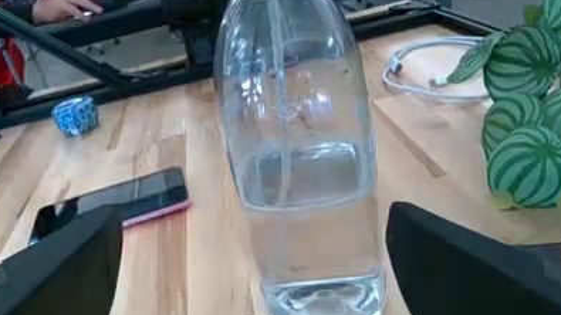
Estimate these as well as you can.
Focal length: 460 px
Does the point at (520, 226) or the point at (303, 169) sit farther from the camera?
The point at (520, 226)
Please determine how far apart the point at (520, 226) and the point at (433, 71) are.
Approximately 30.2 centimetres
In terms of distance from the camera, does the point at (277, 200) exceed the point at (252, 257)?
No
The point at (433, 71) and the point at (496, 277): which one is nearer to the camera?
The point at (496, 277)
